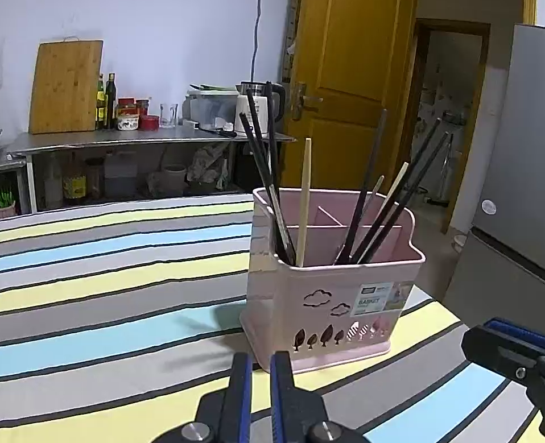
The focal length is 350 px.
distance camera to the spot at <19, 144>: 3 ft
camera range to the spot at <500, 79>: 7 ft
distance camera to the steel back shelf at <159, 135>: 4 ft
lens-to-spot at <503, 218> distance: 3 ft
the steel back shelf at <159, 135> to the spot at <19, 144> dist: 2 ft
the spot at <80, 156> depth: 4 ft
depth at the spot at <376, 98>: 6 ft
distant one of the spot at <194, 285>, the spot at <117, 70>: the spot at <117, 70>
